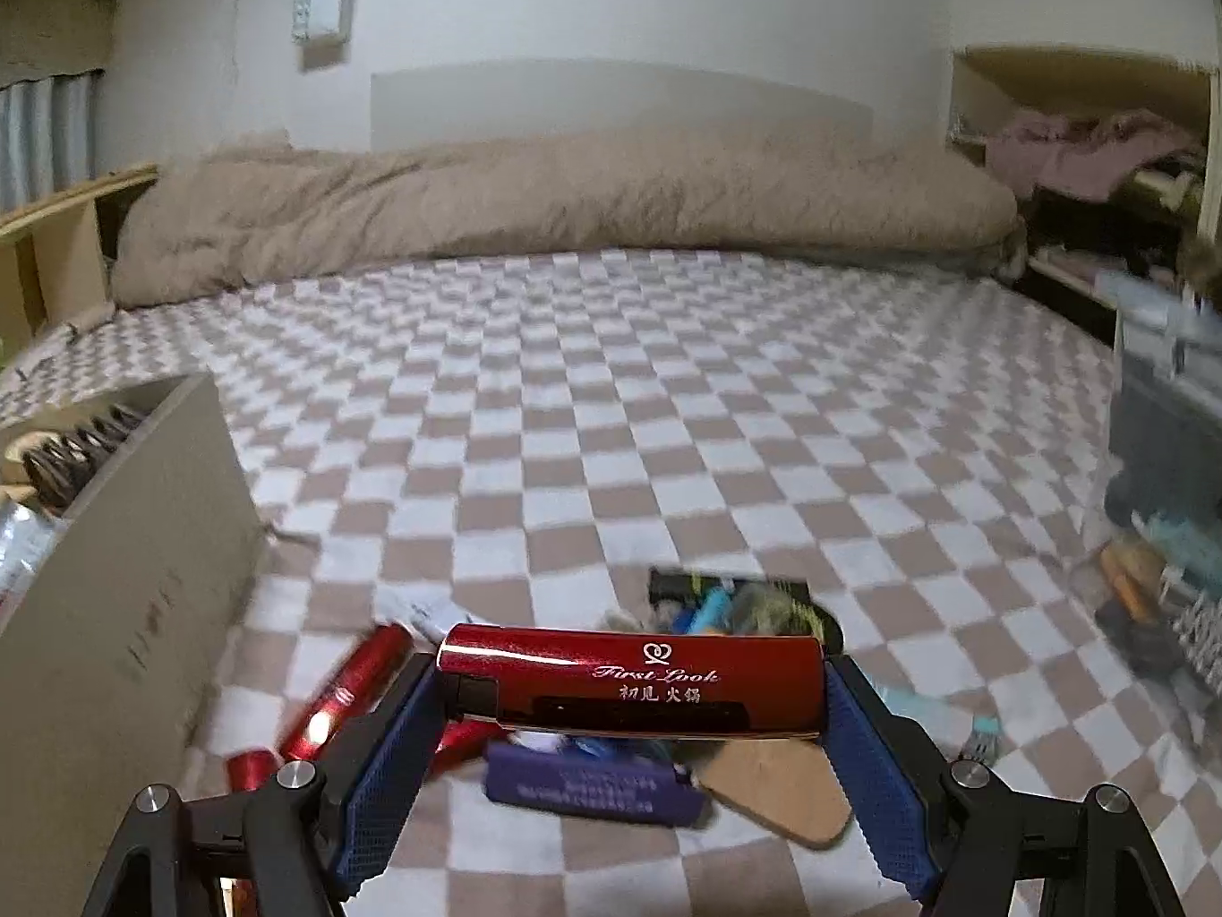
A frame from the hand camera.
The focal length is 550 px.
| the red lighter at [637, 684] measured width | 2.0 centimeters |
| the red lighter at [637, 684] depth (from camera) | 10.1 centimeters |
